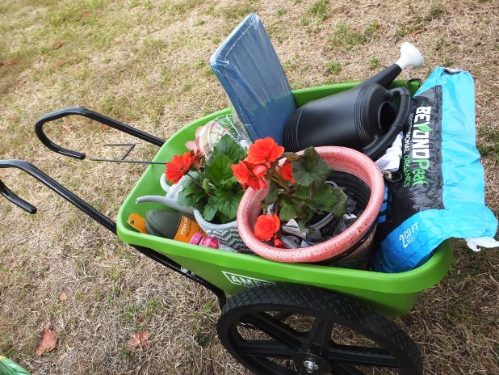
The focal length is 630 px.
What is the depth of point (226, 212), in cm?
146.5
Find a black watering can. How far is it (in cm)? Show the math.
Position in the image: (355, 113)
Endpoints: (286, 149), (421, 63)
Size in pixels = sqrt((421 - 286)**2 + (149 - 63)**2) = 160 px
True size ~ 40.2 cm
Distance = focal length * true size / size in pixels = 630 * 40.2 / 160 = 158.3 cm
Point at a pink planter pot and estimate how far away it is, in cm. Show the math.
Position in the image: (334, 243)
Endpoints: (249, 246), (381, 179)
Size in pixels = sqrt((381 - 249)**2 + (246 - 179)**2) = 148 px
True size ~ 31.5 cm
Distance = focal length * true size / size in pixels = 630 * 31.5 / 148 = 134.1 cm
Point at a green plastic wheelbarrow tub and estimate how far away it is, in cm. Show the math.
Position in the image: (266, 270)
Endpoints: (128, 197), (434, 284)
Size in pixels = sqrt((434 - 128)**2 + (284 - 197)**2) = 318 px
True size ~ 67.3 cm
Distance = focal length * true size / size in pixels = 630 * 67.3 / 318 = 133.3 cm
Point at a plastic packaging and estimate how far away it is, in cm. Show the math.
Position in the image: (436, 177)
Endpoints: (413, 267), (457, 70)
Size in pixels = sqrt((457 - 413)**2 + (267 - 70)**2) = 202 px
True size ~ 44.1 cm
Distance = focal length * true size / size in pixels = 630 * 44.1 / 202 = 137.5 cm
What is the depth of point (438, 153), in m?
1.417
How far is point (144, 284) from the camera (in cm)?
213.6
